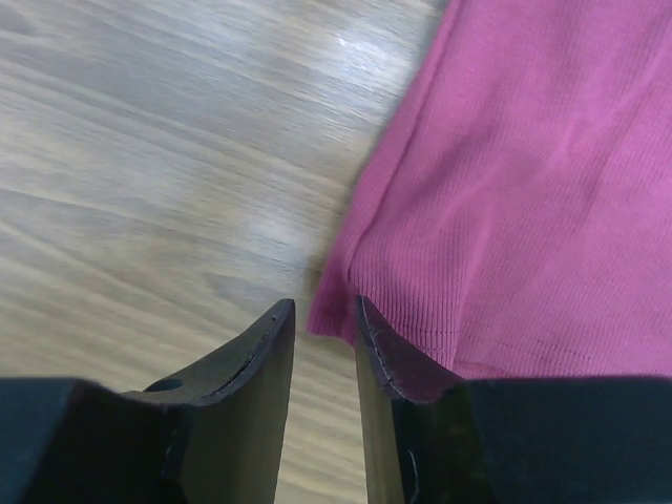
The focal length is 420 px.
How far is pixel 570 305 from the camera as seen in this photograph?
161mm

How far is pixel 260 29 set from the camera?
0.473 ft

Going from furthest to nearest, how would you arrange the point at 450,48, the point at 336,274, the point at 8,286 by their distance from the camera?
the point at 8,286, the point at 336,274, the point at 450,48

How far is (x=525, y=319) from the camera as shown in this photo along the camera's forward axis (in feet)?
0.533

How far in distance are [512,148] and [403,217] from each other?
0.044 m

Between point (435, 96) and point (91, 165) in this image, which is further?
point (91, 165)

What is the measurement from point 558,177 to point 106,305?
0.191 m

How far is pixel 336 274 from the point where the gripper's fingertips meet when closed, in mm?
16

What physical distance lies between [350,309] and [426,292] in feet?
0.101

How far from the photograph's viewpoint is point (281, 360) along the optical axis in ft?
0.391

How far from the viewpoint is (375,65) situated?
0.144 m

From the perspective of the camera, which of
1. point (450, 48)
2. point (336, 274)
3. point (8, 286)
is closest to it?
point (450, 48)

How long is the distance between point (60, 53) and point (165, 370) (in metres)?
0.135

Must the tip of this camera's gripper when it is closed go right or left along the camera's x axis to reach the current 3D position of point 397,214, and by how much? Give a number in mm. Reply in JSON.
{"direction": "right", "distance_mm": 27}

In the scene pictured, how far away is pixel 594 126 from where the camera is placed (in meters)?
0.142

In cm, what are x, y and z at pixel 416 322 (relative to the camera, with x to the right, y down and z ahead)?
(3.0, 2.6, 15.8)

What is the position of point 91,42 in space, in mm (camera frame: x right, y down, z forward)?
(-91, -78, 151)

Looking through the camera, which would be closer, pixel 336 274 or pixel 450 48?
pixel 450 48

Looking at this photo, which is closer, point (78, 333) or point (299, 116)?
point (299, 116)

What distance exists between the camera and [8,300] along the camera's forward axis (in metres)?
0.187

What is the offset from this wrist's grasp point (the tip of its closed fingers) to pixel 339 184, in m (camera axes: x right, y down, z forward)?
(0.006, -0.046, 0.008)

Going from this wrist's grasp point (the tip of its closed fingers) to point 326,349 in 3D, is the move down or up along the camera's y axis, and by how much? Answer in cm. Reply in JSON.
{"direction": "down", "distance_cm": 2.1}

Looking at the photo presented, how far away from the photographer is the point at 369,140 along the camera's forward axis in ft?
0.497

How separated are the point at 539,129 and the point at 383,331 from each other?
0.301 ft

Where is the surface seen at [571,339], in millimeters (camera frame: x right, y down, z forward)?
(93, 34, 164)

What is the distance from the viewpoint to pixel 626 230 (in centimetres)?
15.1

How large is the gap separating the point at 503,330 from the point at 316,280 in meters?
0.077
